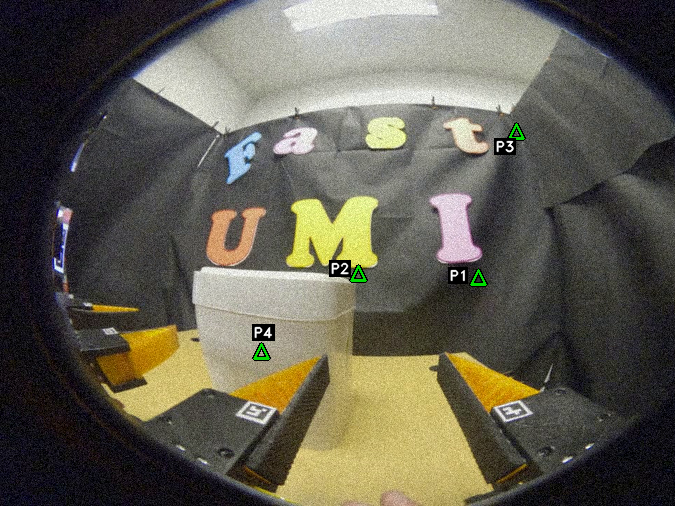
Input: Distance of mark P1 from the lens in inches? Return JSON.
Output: {"answer_in": 26.2}
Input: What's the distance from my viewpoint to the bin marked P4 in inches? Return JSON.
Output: {"answer_in": 8.3}
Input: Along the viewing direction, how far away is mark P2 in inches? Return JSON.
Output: {"answer_in": 31.5}
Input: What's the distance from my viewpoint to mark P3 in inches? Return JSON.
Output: {"answer_in": 26.4}
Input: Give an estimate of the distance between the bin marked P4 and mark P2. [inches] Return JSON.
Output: {"answer_in": 24.1}
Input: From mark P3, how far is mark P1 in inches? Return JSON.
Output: {"answer_in": 34.3}
